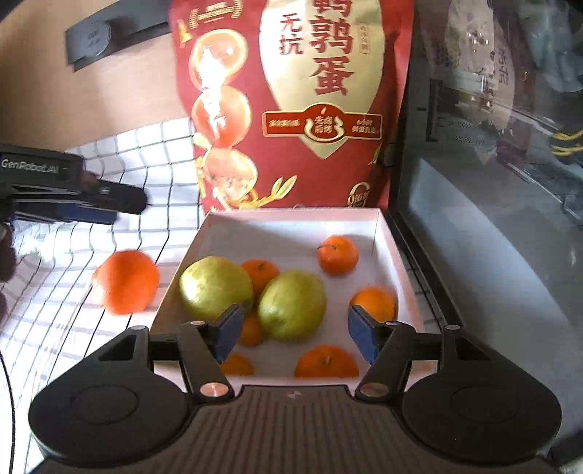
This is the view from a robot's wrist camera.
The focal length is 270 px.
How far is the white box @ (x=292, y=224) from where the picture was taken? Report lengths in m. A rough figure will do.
0.31
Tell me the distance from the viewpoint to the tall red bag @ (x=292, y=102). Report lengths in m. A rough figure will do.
0.24
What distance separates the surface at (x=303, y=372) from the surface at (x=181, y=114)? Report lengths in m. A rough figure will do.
0.38
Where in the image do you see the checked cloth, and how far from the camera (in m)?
(x=120, y=233), 0.36 m
